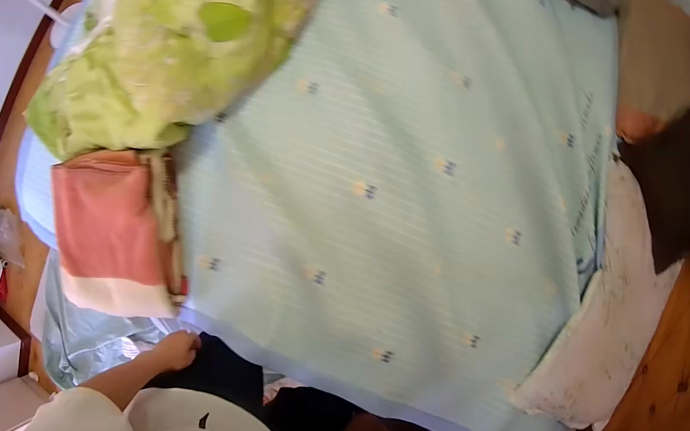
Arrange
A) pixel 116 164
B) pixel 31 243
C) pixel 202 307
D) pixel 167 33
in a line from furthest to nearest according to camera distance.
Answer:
pixel 31 243 > pixel 202 307 > pixel 116 164 > pixel 167 33

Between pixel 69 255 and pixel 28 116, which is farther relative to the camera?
pixel 28 116

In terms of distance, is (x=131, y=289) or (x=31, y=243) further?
(x=31, y=243)

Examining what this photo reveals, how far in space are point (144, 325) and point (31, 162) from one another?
77.0cm

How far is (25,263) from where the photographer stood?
1.32m

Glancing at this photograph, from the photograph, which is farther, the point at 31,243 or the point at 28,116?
the point at 31,243

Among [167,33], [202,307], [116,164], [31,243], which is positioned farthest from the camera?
[31,243]

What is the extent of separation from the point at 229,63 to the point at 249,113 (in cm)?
13.9

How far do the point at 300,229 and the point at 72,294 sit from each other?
0.63 meters

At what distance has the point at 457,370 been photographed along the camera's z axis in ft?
2.58

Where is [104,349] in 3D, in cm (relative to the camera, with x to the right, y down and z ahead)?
(-104.7, 63.3, 127.9)

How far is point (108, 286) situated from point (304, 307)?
1.516 feet

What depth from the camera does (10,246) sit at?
1289mm

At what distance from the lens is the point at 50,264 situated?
131.0 cm

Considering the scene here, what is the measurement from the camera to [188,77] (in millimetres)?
614

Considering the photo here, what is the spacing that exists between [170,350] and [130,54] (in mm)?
588

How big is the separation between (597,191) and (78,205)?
130.0 centimetres

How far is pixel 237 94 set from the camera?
757 mm

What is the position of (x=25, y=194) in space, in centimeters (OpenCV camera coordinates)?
(-103.6, -5.1, 84.0)

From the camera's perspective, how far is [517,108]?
30.66 inches

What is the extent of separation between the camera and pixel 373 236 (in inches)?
31.20

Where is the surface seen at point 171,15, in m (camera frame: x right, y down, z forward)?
(-0.328, -0.394, 0.569)

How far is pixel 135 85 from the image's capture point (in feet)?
1.95
